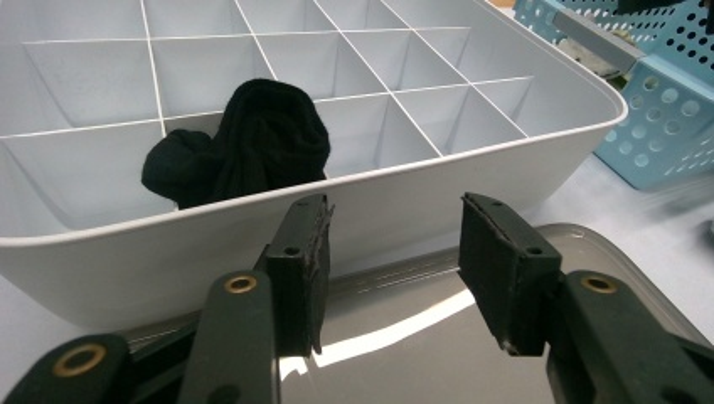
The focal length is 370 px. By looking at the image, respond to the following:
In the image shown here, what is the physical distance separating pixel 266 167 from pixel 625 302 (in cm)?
12.3

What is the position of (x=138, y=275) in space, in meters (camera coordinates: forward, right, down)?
(0.126, -0.076, 0.025)

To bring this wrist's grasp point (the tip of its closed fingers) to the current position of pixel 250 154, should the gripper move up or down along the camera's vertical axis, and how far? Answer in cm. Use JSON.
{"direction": "up", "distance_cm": 2.1}

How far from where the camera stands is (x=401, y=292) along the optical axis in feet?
0.627

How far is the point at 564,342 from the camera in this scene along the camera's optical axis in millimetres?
67

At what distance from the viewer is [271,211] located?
0.127 metres

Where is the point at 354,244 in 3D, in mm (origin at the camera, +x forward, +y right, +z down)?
(176, -2, 21)

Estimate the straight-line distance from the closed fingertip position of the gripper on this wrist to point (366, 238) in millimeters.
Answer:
65

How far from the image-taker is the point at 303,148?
0.147 meters

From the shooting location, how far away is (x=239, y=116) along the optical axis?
154mm

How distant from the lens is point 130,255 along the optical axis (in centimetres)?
11.5

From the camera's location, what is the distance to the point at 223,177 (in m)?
0.139

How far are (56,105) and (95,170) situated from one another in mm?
80

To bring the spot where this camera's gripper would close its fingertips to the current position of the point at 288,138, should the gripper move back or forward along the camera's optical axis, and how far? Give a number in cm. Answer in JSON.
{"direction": "forward", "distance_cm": 4.8}

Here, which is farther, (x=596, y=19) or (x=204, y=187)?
(x=596, y=19)

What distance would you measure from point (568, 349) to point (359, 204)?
93 millimetres

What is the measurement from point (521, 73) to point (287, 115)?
0.193 meters

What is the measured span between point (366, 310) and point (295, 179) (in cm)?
7.7

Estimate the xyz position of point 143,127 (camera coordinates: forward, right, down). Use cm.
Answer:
(16.5, -9.7, -3.4)

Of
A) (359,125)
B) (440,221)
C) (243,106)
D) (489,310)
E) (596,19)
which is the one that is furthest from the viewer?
(596,19)

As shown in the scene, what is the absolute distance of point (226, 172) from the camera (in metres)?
0.140

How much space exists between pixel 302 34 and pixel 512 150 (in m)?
0.165

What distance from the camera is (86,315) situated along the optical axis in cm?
13.7

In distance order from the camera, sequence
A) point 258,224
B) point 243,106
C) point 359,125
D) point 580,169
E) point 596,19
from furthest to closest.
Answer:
point 596,19 > point 580,169 > point 359,125 > point 243,106 > point 258,224

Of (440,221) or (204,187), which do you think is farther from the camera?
(440,221)

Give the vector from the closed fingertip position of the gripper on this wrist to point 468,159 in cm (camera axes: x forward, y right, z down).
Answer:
(4.3, 3.7, -2.0)

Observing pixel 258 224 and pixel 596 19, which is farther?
pixel 596 19
